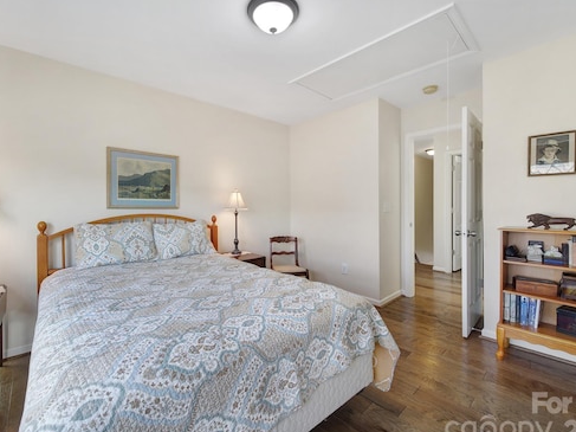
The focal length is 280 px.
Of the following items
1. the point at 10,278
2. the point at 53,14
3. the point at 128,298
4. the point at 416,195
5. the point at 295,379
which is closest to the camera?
the point at 295,379

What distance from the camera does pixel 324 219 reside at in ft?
13.1

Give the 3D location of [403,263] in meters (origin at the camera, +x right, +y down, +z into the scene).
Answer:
(1.53, 0.63, 3.86)

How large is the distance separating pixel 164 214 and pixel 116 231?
650mm

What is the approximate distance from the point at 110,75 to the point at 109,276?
200 cm

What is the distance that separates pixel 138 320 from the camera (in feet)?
3.90

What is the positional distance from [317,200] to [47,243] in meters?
3.08

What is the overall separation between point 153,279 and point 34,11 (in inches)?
77.1

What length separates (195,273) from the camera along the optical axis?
206cm

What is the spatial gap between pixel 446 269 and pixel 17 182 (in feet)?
19.4

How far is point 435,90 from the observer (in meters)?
3.15

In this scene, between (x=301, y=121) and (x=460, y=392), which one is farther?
(x=301, y=121)

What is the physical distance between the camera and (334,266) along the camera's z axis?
3.91 meters

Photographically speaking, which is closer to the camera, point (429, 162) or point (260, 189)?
point (260, 189)

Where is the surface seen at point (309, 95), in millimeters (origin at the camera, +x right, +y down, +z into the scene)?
(234, -1410, 3247)

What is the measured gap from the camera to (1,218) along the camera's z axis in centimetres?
214

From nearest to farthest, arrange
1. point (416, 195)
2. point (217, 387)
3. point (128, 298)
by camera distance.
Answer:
point (217, 387), point (128, 298), point (416, 195)

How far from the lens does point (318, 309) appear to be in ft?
4.72

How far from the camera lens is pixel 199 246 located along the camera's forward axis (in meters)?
2.80

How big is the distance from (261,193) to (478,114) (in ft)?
9.02

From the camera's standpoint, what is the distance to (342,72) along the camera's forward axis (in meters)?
2.73

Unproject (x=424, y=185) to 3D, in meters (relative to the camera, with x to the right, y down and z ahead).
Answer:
(2.94, -0.68, 6.27)

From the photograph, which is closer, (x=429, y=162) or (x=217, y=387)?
(x=217, y=387)
